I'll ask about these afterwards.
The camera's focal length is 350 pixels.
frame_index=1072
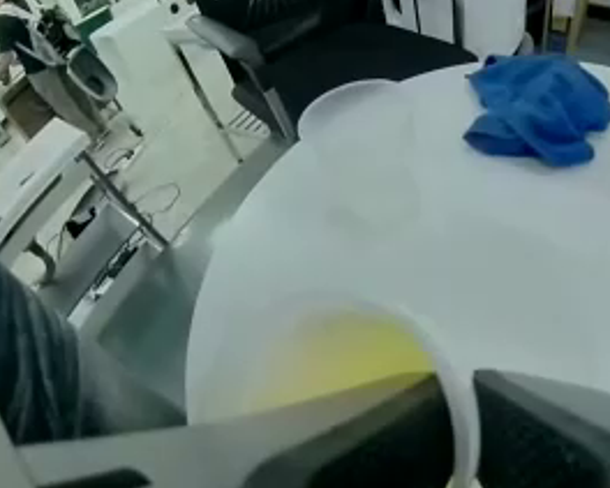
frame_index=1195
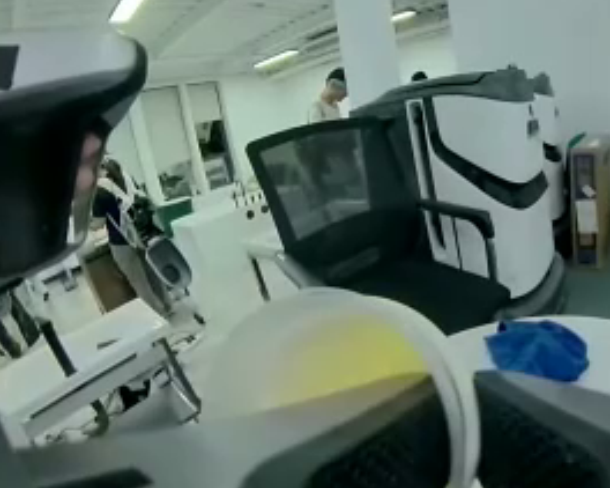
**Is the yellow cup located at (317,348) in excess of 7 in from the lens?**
No.

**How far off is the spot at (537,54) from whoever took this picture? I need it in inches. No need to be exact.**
The depth of the spot at (537,54) is 65 in.

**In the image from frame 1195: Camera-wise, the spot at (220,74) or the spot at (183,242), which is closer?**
Comparing the spot at (220,74) and the spot at (183,242), the smaller distance from the camera belongs to the spot at (183,242).

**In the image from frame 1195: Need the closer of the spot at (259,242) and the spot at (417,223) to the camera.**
Between the spot at (417,223) and the spot at (259,242), the nearer to the camera turns out to be the spot at (417,223).

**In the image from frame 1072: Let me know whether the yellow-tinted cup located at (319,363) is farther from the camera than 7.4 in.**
No.

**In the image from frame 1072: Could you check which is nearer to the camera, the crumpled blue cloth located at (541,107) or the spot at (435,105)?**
Measured from the camera, the closer of the crumpled blue cloth located at (541,107) and the spot at (435,105) is the crumpled blue cloth located at (541,107).

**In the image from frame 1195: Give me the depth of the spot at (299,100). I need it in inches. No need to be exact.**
The spot at (299,100) lies at roughly 232 in from the camera.

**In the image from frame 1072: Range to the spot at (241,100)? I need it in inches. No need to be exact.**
The camera is separated from the spot at (241,100) by 35 in.

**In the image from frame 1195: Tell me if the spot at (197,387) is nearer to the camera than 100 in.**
Yes.

